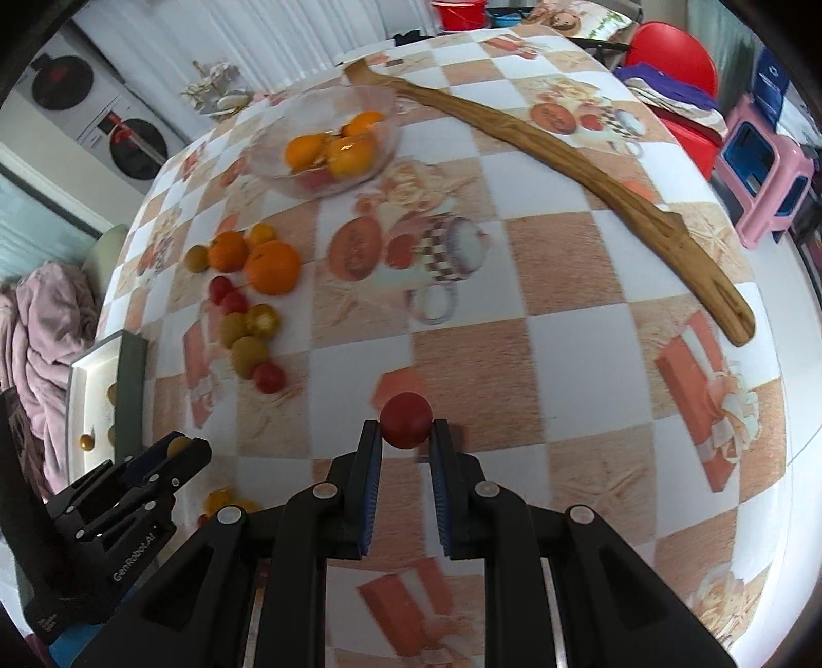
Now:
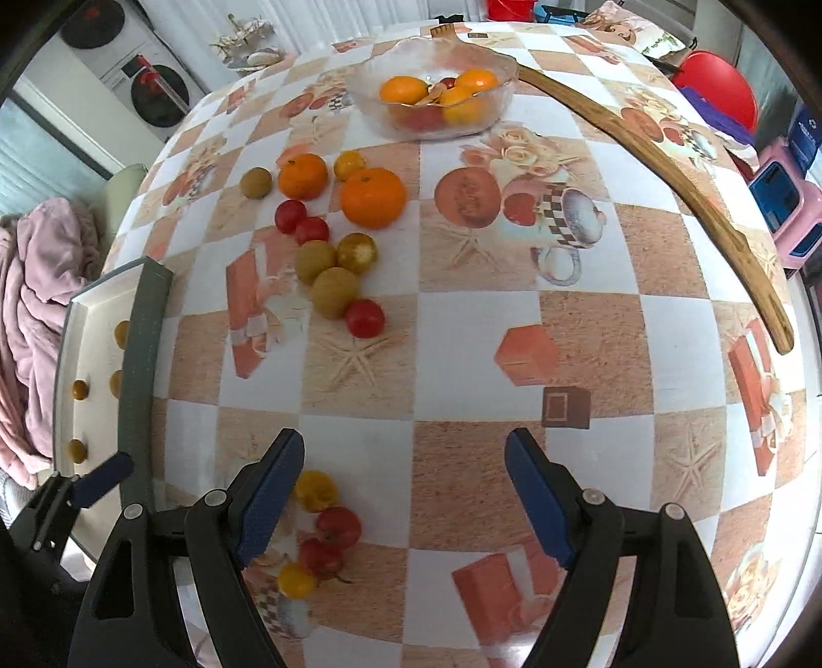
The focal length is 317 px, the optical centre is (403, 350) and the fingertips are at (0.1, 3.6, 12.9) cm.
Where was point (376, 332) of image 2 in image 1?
[278, 388]
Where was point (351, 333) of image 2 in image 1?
[260, 390]
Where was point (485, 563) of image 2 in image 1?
[383, 582]
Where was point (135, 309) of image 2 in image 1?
[119, 375]
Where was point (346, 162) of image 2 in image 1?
[256, 234]
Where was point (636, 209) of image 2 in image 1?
[528, 220]
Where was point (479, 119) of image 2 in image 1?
[366, 166]
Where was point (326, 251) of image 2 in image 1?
[238, 323]
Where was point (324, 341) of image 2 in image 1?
[249, 396]
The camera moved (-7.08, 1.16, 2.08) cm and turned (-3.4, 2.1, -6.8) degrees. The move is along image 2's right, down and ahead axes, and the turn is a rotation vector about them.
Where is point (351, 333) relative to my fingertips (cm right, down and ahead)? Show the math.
Same point in image 1: (260, 390)
Lens distortion: too large to triangulate
Estimated depth ≈ 15.7 cm
Right of the camera = (x - centre x) * depth / focal length = (351 - 403) * 15.7 / 317 = -2.6 cm
Down from the camera = (y - centre y) * depth / focal length = (333 - 350) * 15.7 / 317 = -0.8 cm
Offset = (right, down, depth) - fingertips = (-2.6, -0.8, 15.7) - (0.1, 3.6, 12.9) = (-2.7, -4.4, 2.8) cm
Would the fingertips close on that exact spot? no
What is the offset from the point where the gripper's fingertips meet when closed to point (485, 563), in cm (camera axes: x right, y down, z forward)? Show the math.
Same point in image 1: (383, 582)
Lens distortion: too large to triangulate
Estimated depth ≈ 12.5 cm
Right of the camera ≈ 4.0 cm
Down from the camera ≈ 10.4 cm
Offset = (right, down, depth) - fingertips = (4.0, 10.4, 12.5) - (0.1, 3.6, 12.9) = (3.9, 6.8, -0.4) cm
Would the fingertips close on that exact spot? no
